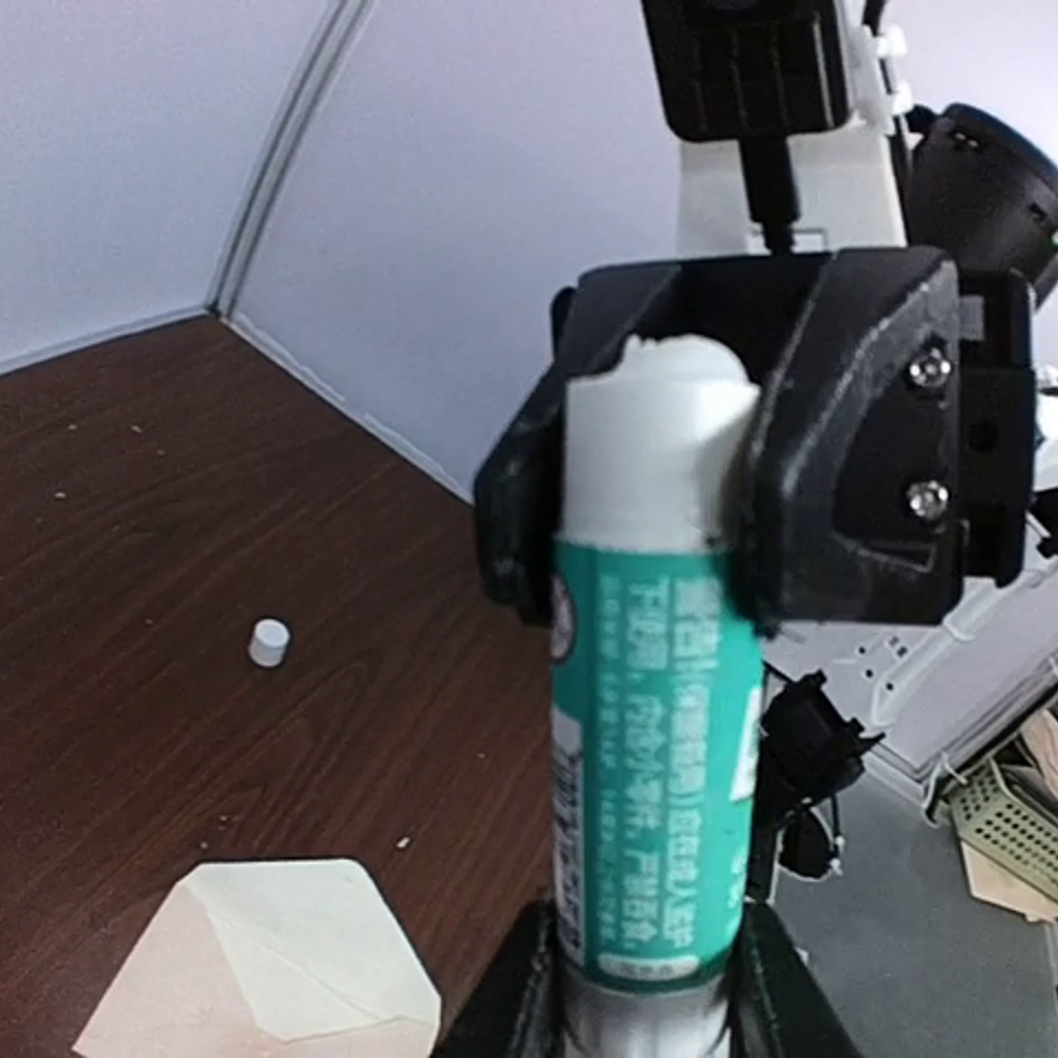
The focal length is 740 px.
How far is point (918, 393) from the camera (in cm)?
10.8
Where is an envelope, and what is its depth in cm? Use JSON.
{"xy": [263, 959], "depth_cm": 31.0}
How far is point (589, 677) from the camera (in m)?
0.072
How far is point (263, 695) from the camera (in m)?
0.436
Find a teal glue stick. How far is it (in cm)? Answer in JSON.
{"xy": [655, 655], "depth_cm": 7.0}
